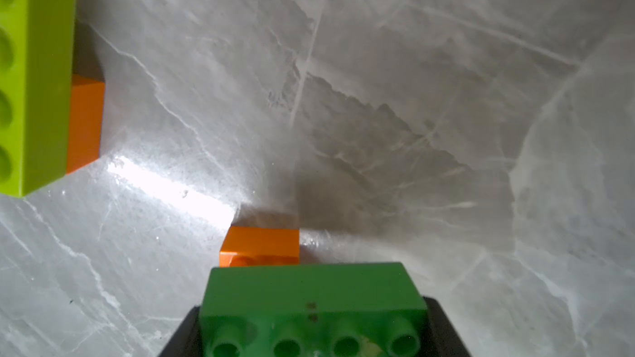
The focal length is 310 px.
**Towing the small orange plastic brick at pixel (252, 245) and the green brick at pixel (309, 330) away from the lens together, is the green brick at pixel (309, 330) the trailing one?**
yes

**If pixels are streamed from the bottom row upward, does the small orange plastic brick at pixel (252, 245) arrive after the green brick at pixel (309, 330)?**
yes

